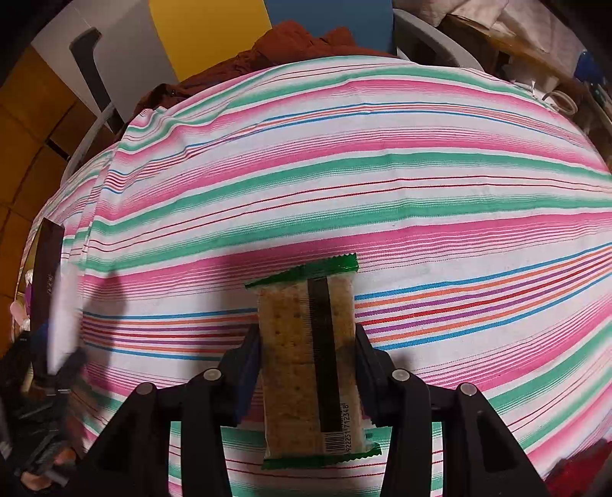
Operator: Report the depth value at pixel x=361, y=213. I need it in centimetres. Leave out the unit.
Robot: 14.7
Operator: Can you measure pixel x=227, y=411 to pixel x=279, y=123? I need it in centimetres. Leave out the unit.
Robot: 21.5
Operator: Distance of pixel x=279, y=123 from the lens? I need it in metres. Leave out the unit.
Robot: 0.184
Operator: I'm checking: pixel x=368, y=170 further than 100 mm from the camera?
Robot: Yep.
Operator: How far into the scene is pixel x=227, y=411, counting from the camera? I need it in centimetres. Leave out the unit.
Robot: 6.9
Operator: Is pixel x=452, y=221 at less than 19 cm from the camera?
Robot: Yep.
